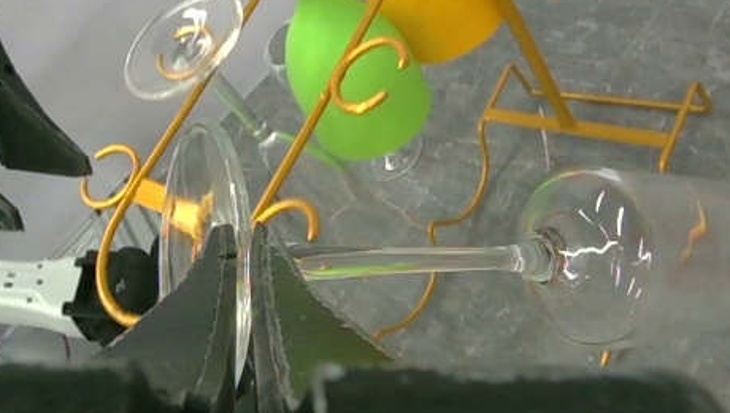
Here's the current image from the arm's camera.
### Q: distance between the point at 302,367 and the point at 435,192, in cm? Return JSON.
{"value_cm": 58.2}

### Q: distance between the point at 726,88 and the point at 476,113, in cm? Return JSON.
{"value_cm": 19.9}

### Q: distance between the point at 487,94 and the point at 408,218, in cm? Return JSON.
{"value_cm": 14.4}

### Say which is nearer to the lens: the point at 408,218 or the point at 302,367. Return JSON.
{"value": "point at 302,367"}

### I'd like to know which is nearer the camera: the point at 476,113 or the point at 726,88. Return JSON.
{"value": "point at 726,88"}

